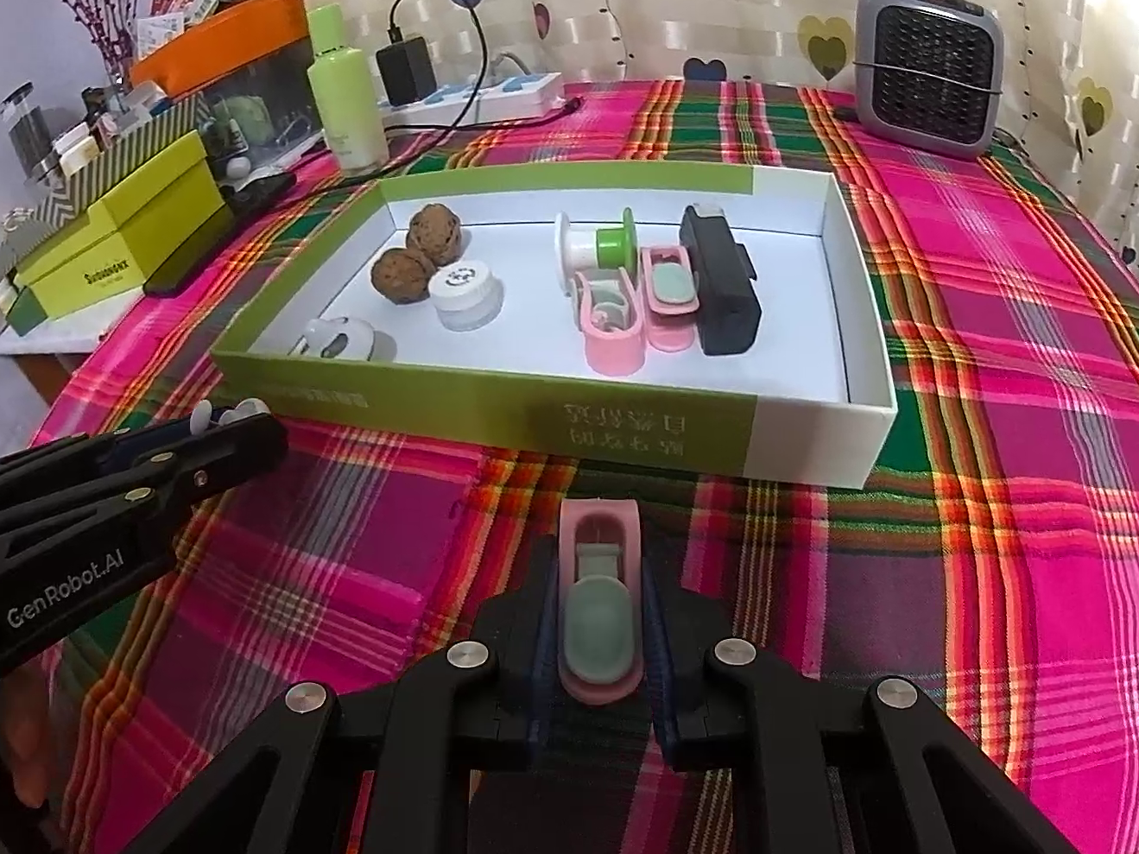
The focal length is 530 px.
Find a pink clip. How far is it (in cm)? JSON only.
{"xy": [613, 327], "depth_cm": 18.1}
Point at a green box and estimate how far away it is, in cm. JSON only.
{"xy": [805, 405], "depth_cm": 12.1}
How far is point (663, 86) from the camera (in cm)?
44.0
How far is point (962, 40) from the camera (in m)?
0.23
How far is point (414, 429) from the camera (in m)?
0.17
